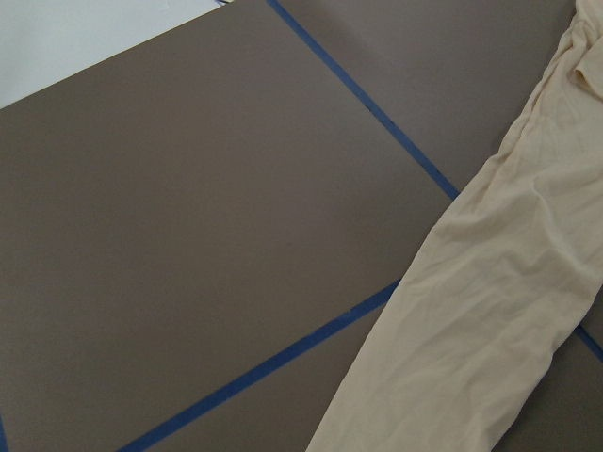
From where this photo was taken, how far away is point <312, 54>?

47.0 centimetres

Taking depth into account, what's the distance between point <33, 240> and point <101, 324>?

11.3 centimetres

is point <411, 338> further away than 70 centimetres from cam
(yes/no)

No

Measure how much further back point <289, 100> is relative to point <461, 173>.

5.8 centimetres

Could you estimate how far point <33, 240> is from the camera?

39.5 centimetres

